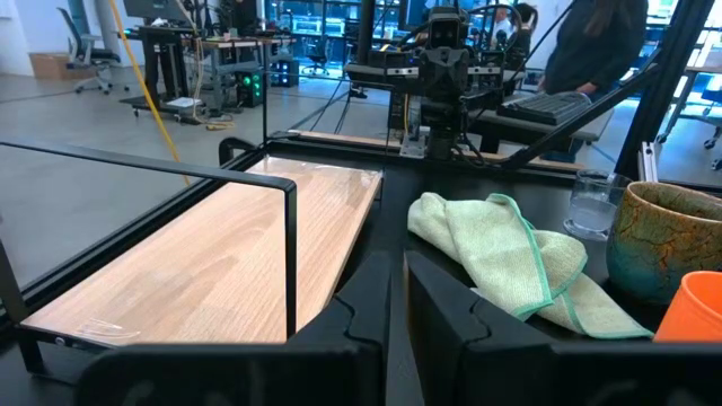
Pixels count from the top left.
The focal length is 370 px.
Turning the image 90 degrees clockwise, in which half would the orange cup at pixel [693, 317] land, top or bottom?
Answer: Bottom.
Relative to the gripper, which way, right or left in the camera view, is the orange cup at pixel [693, 317]'s sideways misalignment?
Answer: Right.
